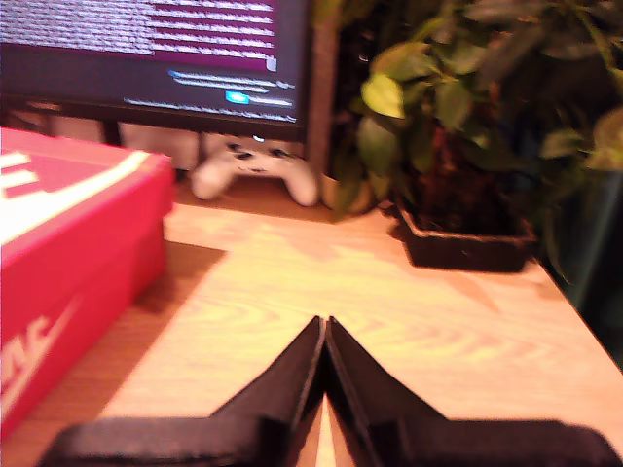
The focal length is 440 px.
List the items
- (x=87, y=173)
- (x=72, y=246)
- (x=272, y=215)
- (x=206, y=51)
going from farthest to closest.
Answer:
(x=272, y=215) > (x=206, y=51) > (x=87, y=173) > (x=72, y=246)

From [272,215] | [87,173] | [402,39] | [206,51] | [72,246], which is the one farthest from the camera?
[272,215]

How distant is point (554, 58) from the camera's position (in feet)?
1.141

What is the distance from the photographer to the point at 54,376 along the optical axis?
28.5cm

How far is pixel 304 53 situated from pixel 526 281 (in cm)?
30.8

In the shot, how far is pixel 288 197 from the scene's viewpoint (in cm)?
58.8

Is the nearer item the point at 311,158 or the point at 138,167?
the point at 138,167

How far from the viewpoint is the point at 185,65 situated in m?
0.428

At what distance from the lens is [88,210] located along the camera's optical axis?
0.924 ft

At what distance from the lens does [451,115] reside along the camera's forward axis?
36.5 centimetres

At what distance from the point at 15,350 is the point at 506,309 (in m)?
0.368

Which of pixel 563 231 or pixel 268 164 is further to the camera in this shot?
pixel 268 164

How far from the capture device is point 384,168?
17.09 inches

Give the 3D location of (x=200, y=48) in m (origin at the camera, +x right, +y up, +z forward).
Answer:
(-0.110, 0.175, 0.419)

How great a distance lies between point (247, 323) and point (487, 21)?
1.006 feet

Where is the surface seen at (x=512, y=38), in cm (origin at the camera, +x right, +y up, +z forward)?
(15.1, 15.1, 34.4)

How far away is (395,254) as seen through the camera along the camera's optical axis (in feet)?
1.553

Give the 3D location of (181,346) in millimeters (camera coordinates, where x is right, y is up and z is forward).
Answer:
(-101, -84, 330)

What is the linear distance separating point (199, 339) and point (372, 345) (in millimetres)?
133

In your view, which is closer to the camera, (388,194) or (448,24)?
(448,24)

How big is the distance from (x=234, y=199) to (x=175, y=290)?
8.00 inches

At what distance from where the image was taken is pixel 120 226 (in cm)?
31.4

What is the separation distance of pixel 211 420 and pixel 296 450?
0.099ft
